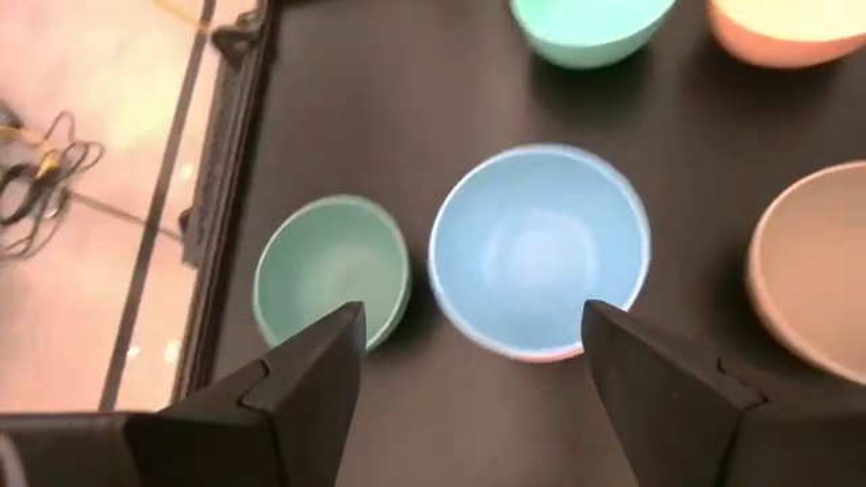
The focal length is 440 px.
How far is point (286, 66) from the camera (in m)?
0.57
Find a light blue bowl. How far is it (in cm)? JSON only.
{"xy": [539, 250], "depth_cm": 37.0}
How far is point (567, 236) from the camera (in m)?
0.36
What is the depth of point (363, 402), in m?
0.41
